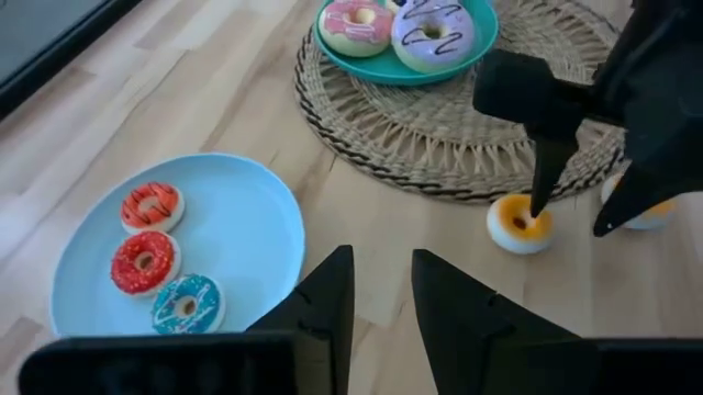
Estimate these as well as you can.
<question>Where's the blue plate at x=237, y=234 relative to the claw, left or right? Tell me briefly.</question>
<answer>Confirmed: left.</answer>
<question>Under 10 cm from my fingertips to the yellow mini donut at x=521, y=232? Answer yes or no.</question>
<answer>no</answer>
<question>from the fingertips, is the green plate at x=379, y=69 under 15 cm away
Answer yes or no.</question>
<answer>no</answer>
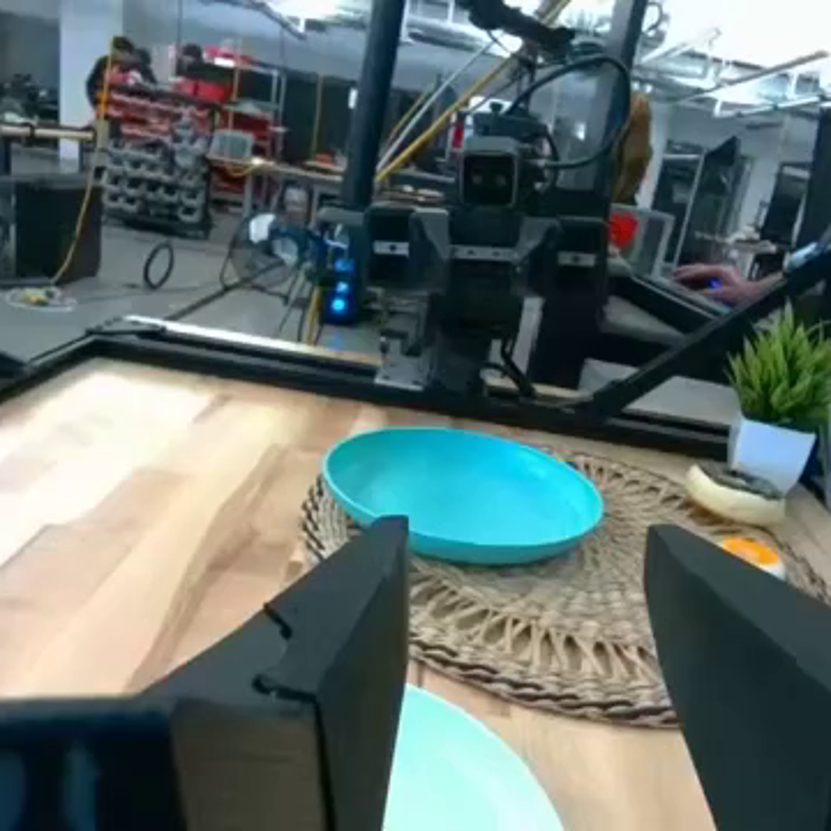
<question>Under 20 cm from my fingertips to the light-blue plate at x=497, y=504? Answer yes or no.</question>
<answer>no</answer>
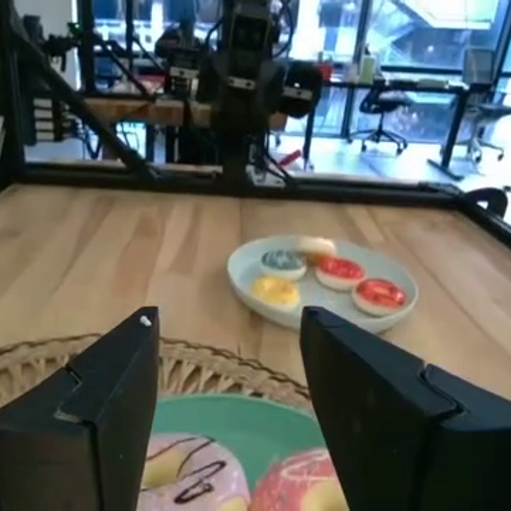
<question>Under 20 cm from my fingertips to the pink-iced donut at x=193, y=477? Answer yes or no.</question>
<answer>yes</answer>
